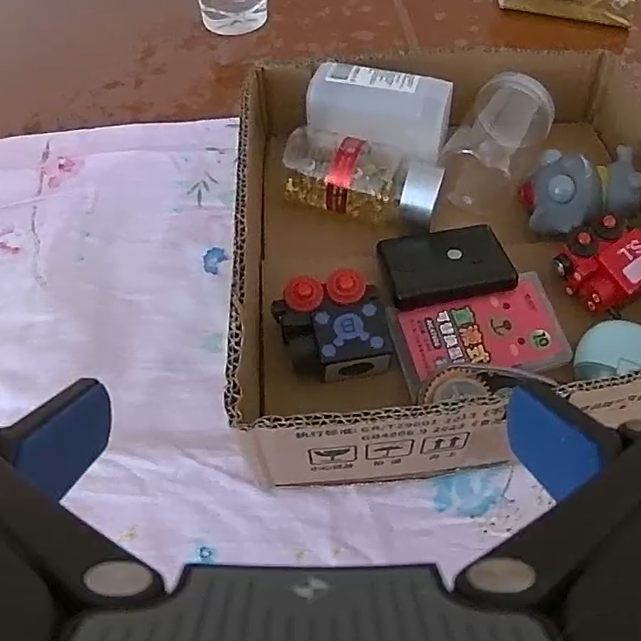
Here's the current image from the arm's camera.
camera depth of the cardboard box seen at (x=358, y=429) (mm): 244
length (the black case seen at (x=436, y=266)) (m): 0.068
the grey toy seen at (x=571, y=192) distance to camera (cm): 34.7
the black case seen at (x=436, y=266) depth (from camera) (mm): 337
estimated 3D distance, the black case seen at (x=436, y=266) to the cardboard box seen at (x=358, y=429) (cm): 12.0
